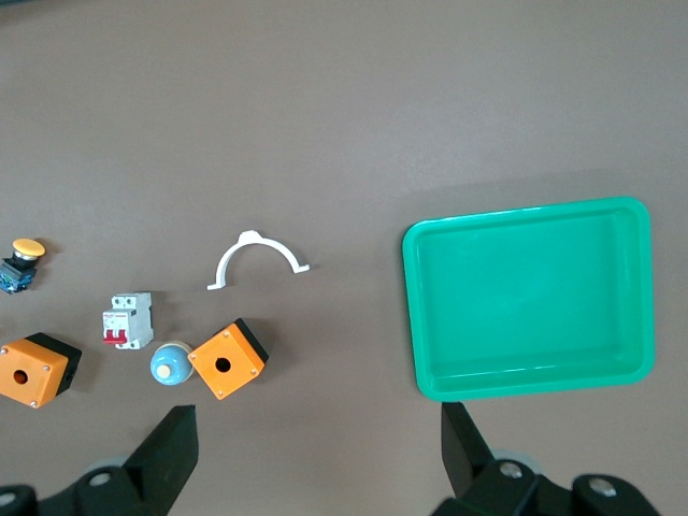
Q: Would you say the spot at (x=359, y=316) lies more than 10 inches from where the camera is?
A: Yes.
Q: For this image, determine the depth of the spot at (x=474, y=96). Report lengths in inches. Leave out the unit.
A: 22.4
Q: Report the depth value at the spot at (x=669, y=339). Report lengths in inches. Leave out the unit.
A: 23.6
